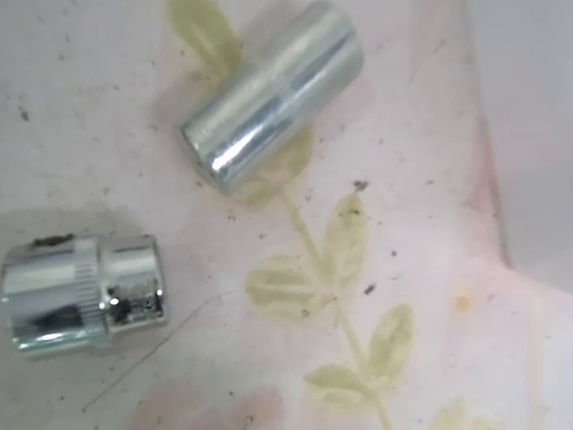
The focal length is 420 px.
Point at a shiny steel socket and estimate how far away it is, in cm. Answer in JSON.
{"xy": [309, 64], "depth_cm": 10.3}
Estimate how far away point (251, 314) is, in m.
0.119
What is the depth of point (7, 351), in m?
0.104
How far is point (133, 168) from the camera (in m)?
0.107
